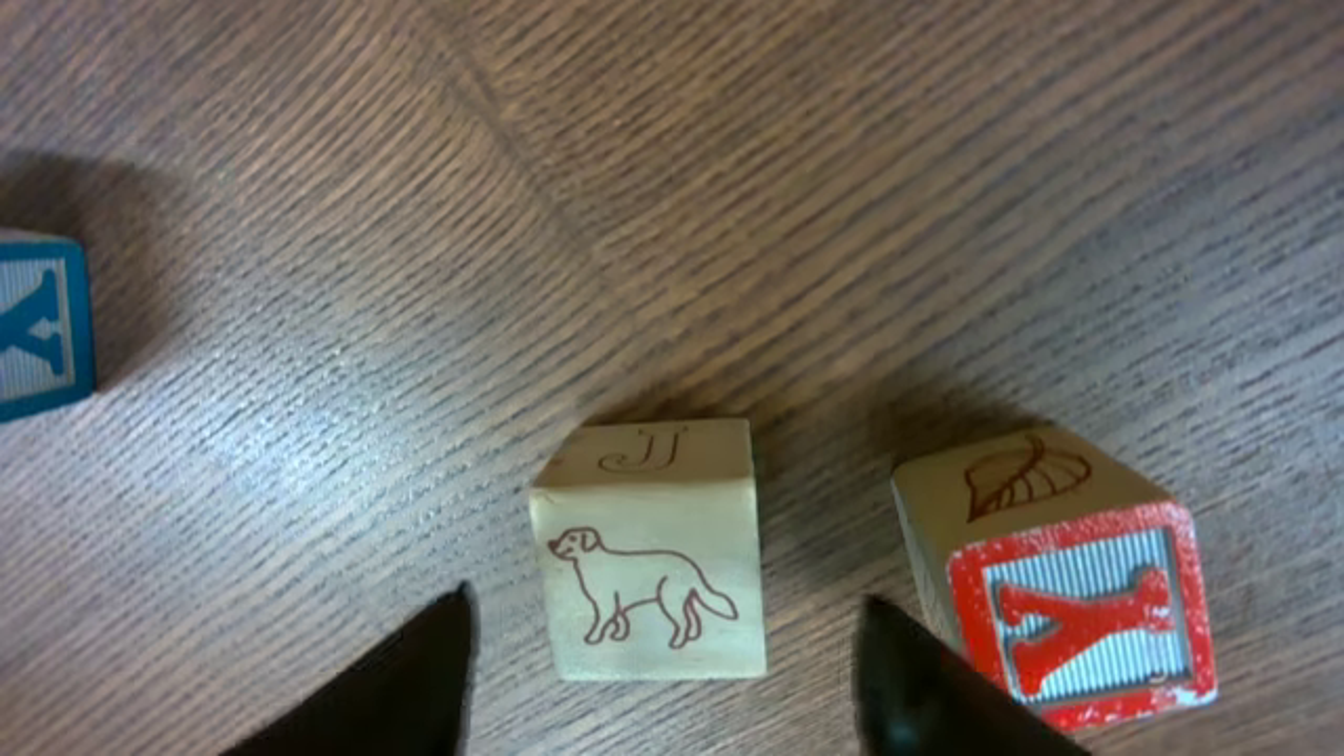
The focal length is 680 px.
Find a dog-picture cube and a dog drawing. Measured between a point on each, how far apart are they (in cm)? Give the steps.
Dog-picture cube: pixel (641, 496), depth ≈ 8.8 cm
Dog drawing: pixel (626, 578), depth ≈ 9.0 cm
Difference in the image plane ≈ 1.1 cm
Depth difference = 9.0 − 8.8 = 0.2 cm
Total distance = √(difference in the image plane² + depth difference²) = √(1.1² + 0.2²) = 1.1 cm
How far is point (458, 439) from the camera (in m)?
0.121
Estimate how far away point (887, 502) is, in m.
0.116
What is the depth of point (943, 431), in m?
0.112
